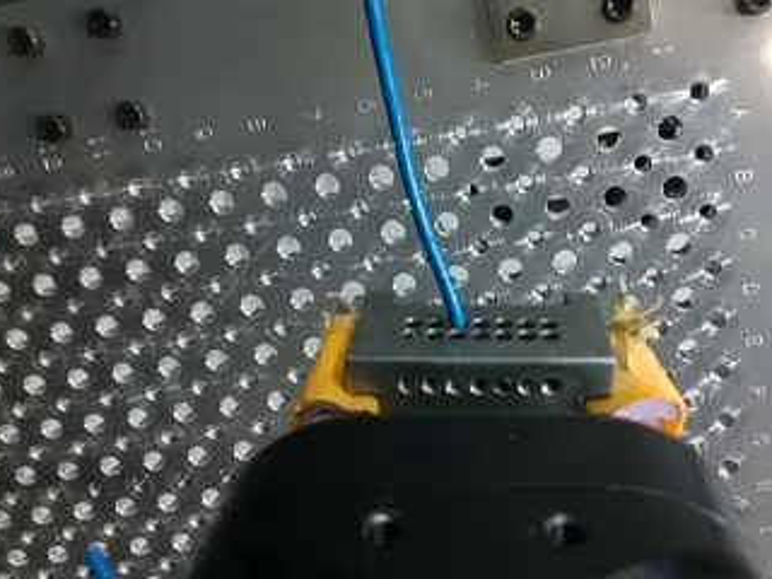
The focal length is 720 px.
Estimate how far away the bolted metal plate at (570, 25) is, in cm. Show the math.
Physical size ≈ 5.6 cm
Edges: (488, 31), (647, 31)
Apparent size = 647 − 488 = 159 px
Depth = focal length × physical size ÷ apparent size = 720 × 5.6 ÷ 159 = 25.4 cm
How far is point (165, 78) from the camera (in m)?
0.261
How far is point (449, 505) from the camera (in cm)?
7.6
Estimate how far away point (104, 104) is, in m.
0.265
